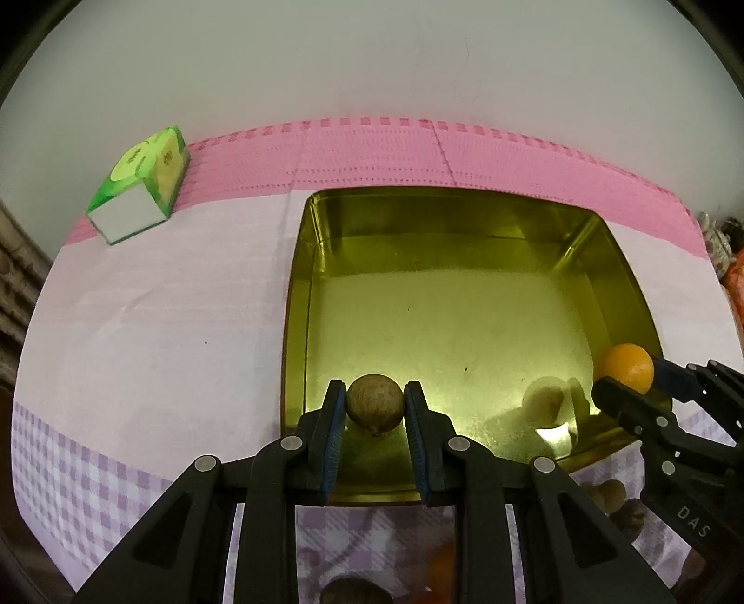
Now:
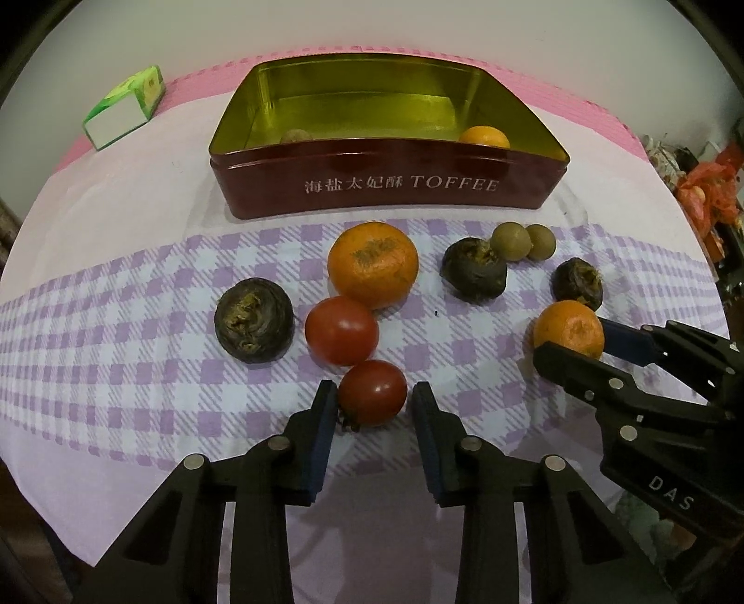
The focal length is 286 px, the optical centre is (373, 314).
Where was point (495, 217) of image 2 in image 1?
hidden
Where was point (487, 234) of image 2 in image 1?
hidden
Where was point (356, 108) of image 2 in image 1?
[446, 272]
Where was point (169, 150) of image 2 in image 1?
[200, 305]
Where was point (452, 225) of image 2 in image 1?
hidden
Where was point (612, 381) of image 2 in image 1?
on the gripper
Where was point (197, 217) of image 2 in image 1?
hidden
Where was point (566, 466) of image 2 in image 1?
on the gripper
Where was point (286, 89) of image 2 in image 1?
[352, 226]
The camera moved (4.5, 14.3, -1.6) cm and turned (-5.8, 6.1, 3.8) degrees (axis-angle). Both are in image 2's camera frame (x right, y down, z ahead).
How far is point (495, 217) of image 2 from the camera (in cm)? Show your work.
Same point in image 1: hidden, so can't triangulate
Depth ~ 17.7 cm
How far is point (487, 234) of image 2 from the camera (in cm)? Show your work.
Same point in image 1: hidden, so can't triangulate
Depth ~ 17.0 cm
